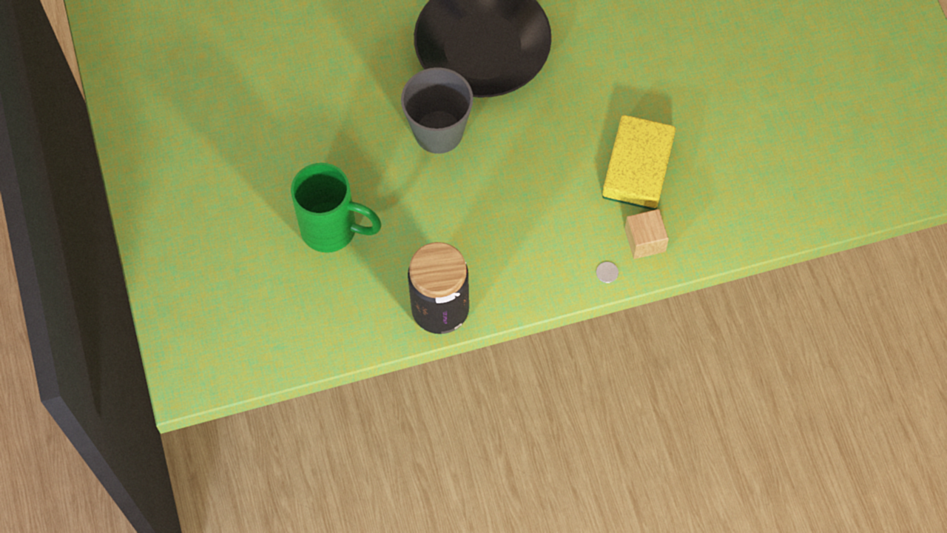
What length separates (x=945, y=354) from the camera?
264.3cm

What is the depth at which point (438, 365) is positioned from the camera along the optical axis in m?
2.641

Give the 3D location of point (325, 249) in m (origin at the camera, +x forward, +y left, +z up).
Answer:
(1.968, 0.170, 0.019)

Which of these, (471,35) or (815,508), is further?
(815,508)

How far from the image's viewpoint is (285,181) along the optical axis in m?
2.013

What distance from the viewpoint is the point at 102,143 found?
6.673 feet

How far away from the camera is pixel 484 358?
264.5 cm

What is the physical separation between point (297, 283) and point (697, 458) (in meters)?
0.864

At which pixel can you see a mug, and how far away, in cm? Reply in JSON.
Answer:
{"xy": [324, 197], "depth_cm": 198.4}

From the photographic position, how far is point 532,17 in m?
2.081

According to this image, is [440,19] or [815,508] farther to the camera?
[815,508]

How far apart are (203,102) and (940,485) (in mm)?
1256

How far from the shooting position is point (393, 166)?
202.0 centimetres

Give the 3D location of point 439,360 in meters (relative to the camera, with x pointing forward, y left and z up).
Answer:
(2.644, 0.052, -0.145)

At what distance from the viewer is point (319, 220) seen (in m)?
1.896

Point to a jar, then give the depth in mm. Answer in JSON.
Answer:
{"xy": [439, 288], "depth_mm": 1828}

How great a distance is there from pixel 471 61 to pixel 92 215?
68.4cm

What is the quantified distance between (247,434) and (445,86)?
2.681 feet
